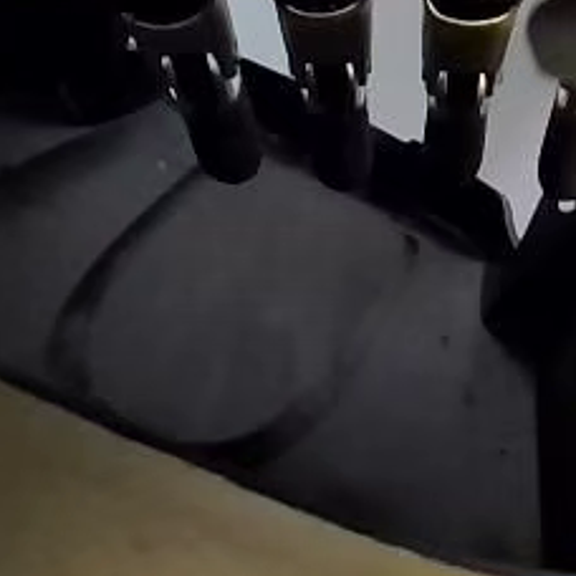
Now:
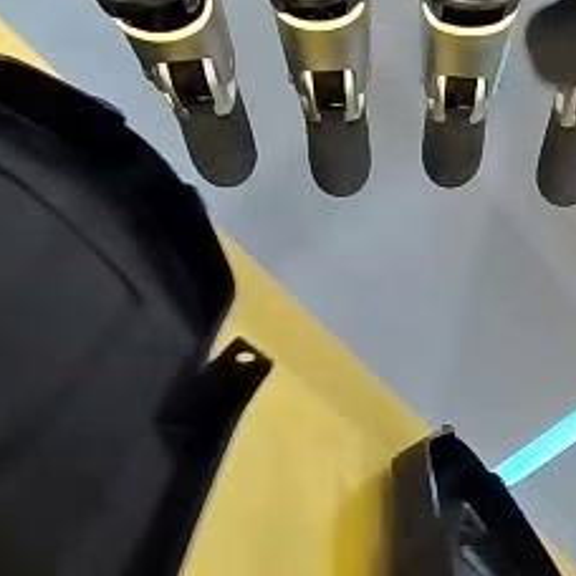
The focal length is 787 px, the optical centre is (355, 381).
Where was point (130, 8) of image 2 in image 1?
on the gripper
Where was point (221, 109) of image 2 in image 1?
on the gripper
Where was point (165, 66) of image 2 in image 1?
on the gripper
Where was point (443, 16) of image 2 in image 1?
on the gripper
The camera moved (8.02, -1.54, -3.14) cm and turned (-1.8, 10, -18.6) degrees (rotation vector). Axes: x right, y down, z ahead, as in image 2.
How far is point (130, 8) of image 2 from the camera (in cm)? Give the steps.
Same point in image 1: it moves with the camera, so can't triangulate
Estimated depth ≈ 12.7 cm
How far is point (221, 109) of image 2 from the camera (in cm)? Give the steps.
Same point in image 1: it moves with the camera, so can't triangulate
Estimated depth ≈ 16.4 cm
